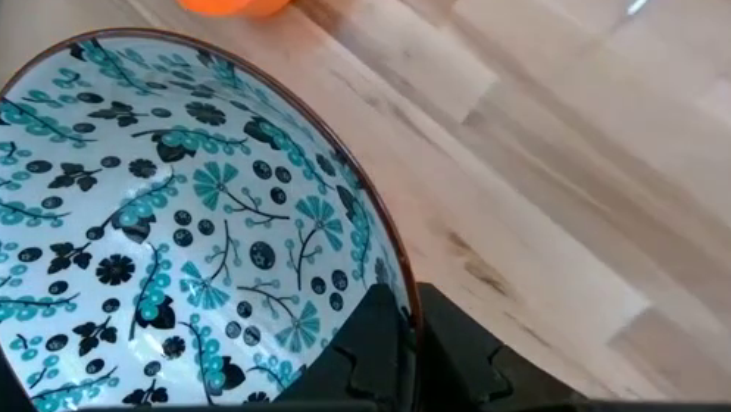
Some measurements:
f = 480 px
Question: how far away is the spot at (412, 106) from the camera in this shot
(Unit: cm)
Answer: around 31.1 cm

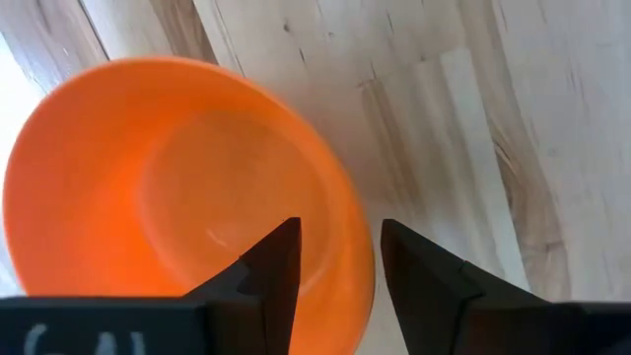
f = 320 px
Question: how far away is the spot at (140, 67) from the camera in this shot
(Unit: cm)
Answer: around 9.1 cm

